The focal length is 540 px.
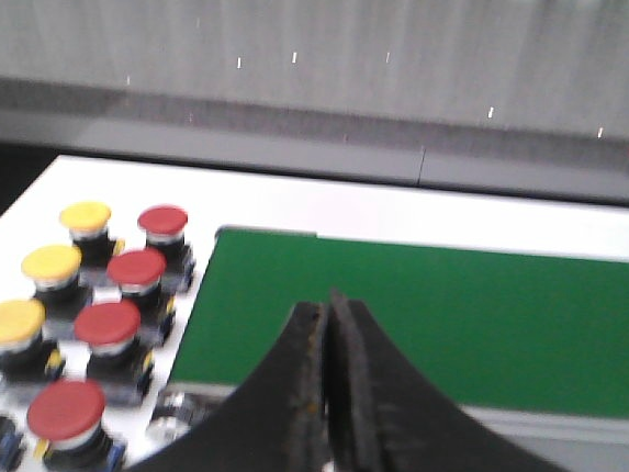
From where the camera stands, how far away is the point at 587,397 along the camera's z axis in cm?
32.0

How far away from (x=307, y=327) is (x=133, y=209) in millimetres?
486

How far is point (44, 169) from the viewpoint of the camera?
655mm

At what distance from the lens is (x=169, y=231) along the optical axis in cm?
42.0

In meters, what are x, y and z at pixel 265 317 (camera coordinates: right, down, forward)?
(-0.033, 0.054, 0.359)

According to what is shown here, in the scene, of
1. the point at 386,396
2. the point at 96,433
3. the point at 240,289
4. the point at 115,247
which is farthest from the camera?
the point at 115,247

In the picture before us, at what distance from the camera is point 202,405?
1.042ft

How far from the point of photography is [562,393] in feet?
1.057

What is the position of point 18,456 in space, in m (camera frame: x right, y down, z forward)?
(-0.184, 0.136, 0.346)

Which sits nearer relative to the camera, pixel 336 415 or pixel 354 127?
pixel 336 415

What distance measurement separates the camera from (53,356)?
368 millimetres

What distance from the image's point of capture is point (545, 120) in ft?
1.813

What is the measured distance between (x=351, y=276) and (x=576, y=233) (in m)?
0.301

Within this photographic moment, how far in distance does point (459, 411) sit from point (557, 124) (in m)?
0.554

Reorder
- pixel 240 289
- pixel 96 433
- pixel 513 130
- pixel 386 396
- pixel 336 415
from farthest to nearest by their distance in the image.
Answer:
pixel 513 130
pixel 240 289
pixel 96 433
pixel 336 415
pixel 386 396

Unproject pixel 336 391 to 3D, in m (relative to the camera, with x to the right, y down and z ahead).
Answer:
(0.004, 0.029, 0.102)

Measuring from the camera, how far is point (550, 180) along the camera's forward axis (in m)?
0.595

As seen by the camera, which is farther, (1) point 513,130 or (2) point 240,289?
(1) point 513,130

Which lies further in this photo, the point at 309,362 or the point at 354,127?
the point at 354,127

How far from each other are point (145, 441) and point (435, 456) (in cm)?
34.8

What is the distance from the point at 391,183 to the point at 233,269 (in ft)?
0.926

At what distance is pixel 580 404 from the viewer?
317 millimetres

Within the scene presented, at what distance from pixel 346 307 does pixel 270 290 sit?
0.271 meters
